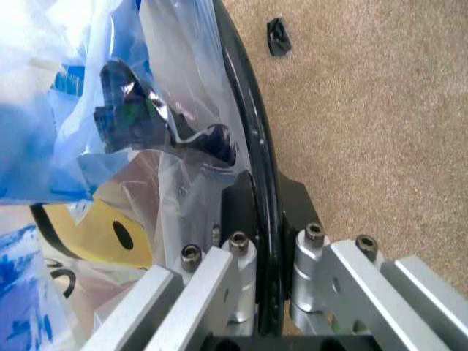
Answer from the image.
The breadth of the small black scrap is about thirty-four millimetres.
From the viewpoint of this photo, the small black scrap is four hundred four millimetres away.
